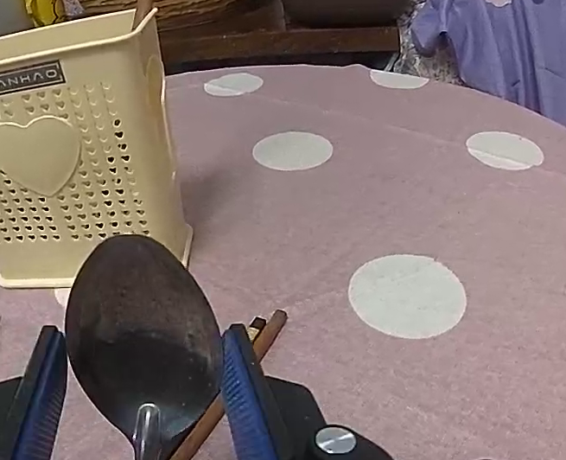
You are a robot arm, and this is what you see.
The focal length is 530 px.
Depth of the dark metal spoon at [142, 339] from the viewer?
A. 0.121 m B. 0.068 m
A. 0.121 m
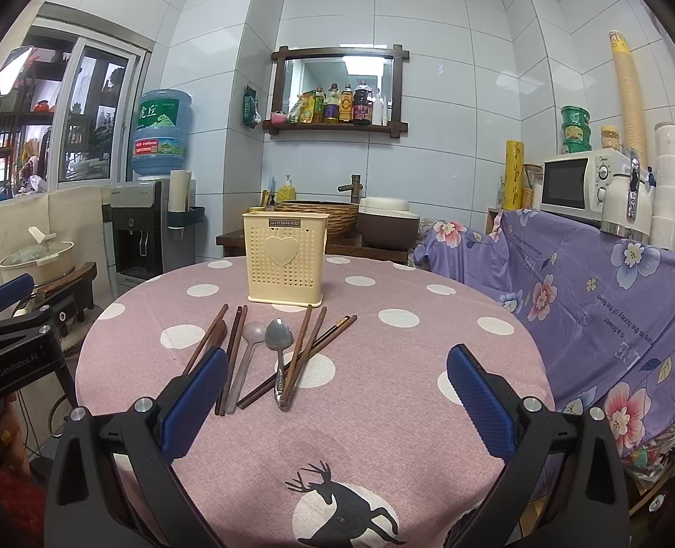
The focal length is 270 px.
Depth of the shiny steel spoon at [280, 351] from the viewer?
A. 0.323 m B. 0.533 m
A. 0.323 m
